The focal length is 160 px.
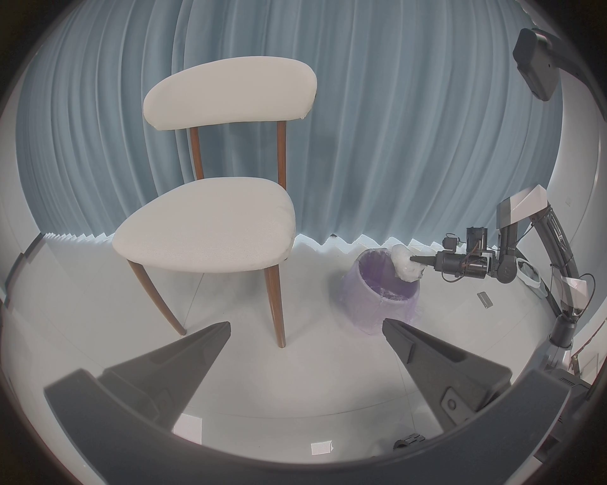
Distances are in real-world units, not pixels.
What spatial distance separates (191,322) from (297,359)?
0.42 metres

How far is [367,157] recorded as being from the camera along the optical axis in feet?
2.01

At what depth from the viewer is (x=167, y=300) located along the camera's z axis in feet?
1.80

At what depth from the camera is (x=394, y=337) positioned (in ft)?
0.25

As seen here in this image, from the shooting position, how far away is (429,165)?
0.67m

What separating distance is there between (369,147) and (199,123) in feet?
2.04

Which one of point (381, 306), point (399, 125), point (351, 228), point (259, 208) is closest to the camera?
point (259, 208)

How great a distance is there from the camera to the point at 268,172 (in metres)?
0.68

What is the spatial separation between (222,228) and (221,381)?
1.603 ft

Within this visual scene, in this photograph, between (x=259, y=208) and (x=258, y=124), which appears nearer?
(x=259, y=208)

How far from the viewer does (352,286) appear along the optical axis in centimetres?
49.8

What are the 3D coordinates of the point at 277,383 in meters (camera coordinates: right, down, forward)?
(-0.078, 0.434, 0.405)

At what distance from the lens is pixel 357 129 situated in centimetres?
57.8

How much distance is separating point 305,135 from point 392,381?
97.0 cm

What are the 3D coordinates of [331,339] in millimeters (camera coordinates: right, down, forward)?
(103, 348, 535)

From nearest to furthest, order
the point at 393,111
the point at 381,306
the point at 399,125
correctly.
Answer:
the point at 381,306 → the point at 393,111 → the point at 399,125

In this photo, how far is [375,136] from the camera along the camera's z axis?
0.55m

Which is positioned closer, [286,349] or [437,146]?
[286,349]

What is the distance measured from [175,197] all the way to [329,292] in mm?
652

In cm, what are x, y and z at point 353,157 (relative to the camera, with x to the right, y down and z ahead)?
(22.1, -37.9, 65.5)

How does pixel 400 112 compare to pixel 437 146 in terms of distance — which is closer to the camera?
pixel 400 112

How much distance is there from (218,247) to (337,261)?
682 mm

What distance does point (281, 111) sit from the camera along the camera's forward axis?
1.140ft
